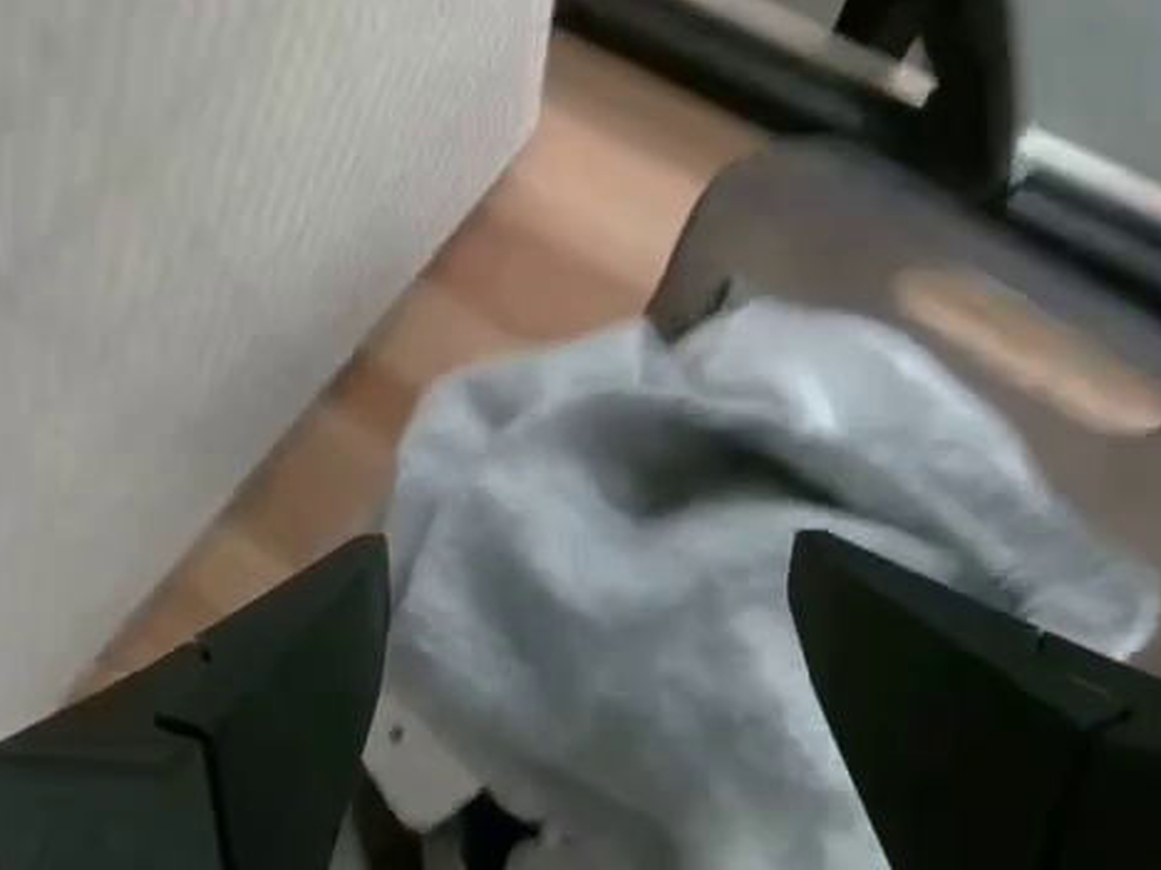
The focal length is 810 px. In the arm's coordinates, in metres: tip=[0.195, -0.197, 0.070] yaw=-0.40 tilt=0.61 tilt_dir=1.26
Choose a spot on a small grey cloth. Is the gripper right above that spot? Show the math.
Small grey cloth: pixel (623, 462)
Where the gripper would land: (599, 577)
Gap right in the image: about 0.005 m
Gap up in the image: about 0.024 m
Image right, in the arm's axes = (cos(yaw), sin(yaw)) = (cos(-0.40), sin(-0.40)) = (0.921, -0.389)
Image up, in the arm's axes = (-sin(yaw), cos(yaw)) = (0.389, 0.921)
Move = gap right * image right + gap up * image up = 0.005 * (0.921, -0.389) + 0.024 * (0.389, 0.921) = (0.014, 0.020) m
Target = tip + move = (0.195, -0.197) + (0.014, 0.020) = (0.209, -0.177) m
Length of the move = sqrt(0.014^2 + 0.020^2) = 0.024 m
Lined up (within 0.02 m)? 0.024 >= 0.02, so no
